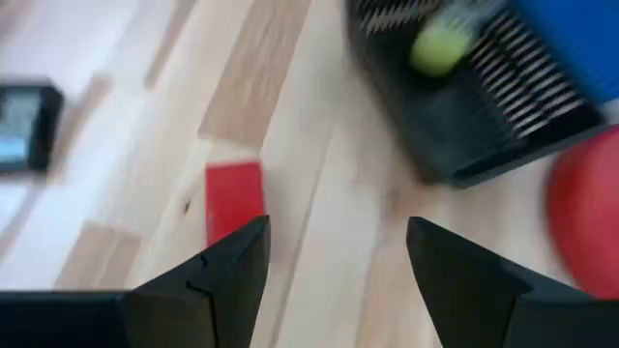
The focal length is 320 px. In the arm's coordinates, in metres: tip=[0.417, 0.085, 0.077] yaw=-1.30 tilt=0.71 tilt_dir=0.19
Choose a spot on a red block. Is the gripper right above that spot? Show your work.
Red block: at (235, 202)
Where the gripper would land: (317, 256)
Offset right in the picture ≈ -0.050 m
Offset up in the picture ≈ 0.028 m
Picture right, in the arm's axes = (cos(yaw), sin(yaw)) = (cos(-1.30), sin(-1.30)) = (0.267, -0.964)
Picture up, in the arm's axes = (-sin(yaw), cos(yaw)) = (0.964, 0.267)
Move = offset right · picture right + offset up · picture up = -0.050 · (0.267, -0.964) + 0.028 · (0.964, 0.267) = (0.014, 0.056) m
Goal = tip + move = (0.417, 0.085) + (0.014, 0.056) = (0.431, 0.141) m
Length of the move = √(0.014² + 0.056²) = 0.058 m
Lined up (within 0.02 m)? 0.058 ≥ 0.02, so no
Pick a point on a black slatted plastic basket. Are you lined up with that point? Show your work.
Black slatted plastic basket: at (485, 120)
Where the gripper would land: (317, 256)
Offset right in the picture ≈ 0.127 m
Offset up in the picture ≈ 0.099 m
Picture right, in the arm's axes = (cos(yaw), sin(yaw)) = (cos(-1.30), sin(-1.30)) = (0.267, -0.964)
Picture up, in the arm's axes = (-sin(yaw), cos(yaw)) = (0.964, 0.267)
Move = offset right · picture right + offset up · picture up = 0.127 · (0.267, -0.964) + 0.099 · (0.964, 0.267) = (0.129, -0.096) m
Goal = tip + move = (0.417, 0.085) + (0.129, -0.096) = (0.546, -0.011) m
Length of the move = √(0.129² + (-0.096)²) = 0.161 m
Lined up (within 0.02 m)? 0.161 ≥ 0.02, so no
